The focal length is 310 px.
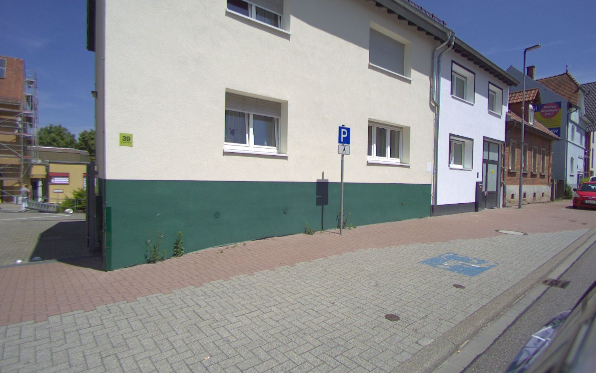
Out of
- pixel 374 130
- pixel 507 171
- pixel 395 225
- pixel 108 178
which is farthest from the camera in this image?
pixel 507 171

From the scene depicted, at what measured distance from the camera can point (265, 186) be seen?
272 inches

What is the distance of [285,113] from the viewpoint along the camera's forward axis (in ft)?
24.3

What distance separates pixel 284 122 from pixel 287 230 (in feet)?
8.19

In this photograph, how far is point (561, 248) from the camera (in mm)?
6850

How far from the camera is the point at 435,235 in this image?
783 centimetres

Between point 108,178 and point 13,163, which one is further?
point 13,163

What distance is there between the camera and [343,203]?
27.7ft

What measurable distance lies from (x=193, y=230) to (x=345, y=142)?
4.09m

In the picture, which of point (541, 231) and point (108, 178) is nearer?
point (108, 178)

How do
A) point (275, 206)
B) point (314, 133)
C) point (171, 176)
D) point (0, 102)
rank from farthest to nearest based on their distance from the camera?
point (0, 102) > point (314, 133) > point (275, 206) > point (171, 176)

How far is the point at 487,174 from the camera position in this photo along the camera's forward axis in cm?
1515

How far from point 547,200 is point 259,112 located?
78.1ft

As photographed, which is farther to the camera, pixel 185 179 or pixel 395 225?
pixel 395 225

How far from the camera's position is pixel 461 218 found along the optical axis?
1084 cm

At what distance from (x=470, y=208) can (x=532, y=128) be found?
9476 millimetres

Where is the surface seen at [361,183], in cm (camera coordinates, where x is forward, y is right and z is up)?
(890, 194, -1)

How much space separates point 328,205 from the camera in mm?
8121

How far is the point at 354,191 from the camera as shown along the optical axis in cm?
873

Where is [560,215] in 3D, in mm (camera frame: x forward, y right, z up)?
(13186, 11417, -1342)

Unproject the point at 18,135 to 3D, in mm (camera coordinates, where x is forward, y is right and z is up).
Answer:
(28434, -25459, 4235)

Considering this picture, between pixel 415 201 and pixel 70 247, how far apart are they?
10.6 meters

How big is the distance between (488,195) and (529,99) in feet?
27.1
